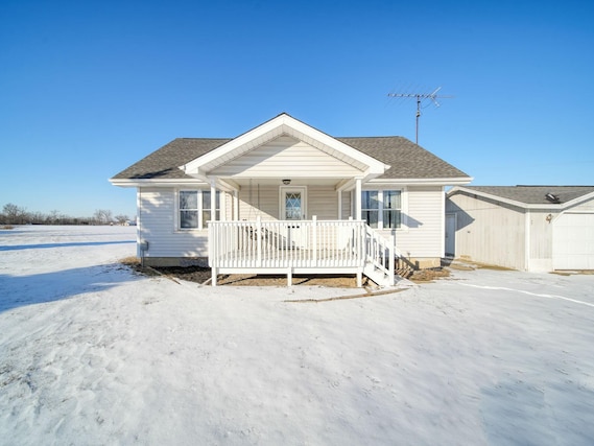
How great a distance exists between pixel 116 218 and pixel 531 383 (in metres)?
94.3

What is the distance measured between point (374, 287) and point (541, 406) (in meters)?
4.20

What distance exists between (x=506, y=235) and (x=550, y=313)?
6138mm

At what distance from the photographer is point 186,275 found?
834 cm

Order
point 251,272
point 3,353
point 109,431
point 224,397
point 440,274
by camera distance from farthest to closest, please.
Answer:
point 440,274 → point 251,272 → point 3,353 → point 224,397 → point 109,431

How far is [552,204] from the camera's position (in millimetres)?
9427

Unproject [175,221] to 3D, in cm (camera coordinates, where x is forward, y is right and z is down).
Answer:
(961, -440, -6)

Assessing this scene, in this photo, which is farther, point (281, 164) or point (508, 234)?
point (508, 234)

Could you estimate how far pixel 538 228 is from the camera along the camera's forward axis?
957cm

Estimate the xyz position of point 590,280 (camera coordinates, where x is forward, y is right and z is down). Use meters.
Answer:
(8.17, 8.71, 1.69)

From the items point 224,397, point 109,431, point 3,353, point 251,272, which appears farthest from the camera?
point 251,272

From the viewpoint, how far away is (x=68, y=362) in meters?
3.21

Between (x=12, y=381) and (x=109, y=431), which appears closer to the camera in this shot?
(x=109, y=431)

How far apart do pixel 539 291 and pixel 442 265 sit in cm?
422

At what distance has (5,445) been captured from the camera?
203 centimetres

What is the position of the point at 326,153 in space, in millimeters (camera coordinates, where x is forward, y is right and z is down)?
(7267, 772, -1907)

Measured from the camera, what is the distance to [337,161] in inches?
287

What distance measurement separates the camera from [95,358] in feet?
10.9

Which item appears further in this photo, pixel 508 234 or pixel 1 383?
pixel 508 234

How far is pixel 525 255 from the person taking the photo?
9586 millimetres

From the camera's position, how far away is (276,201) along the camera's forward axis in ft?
32.0

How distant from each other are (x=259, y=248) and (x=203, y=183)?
414 cm

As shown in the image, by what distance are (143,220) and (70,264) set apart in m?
3.20
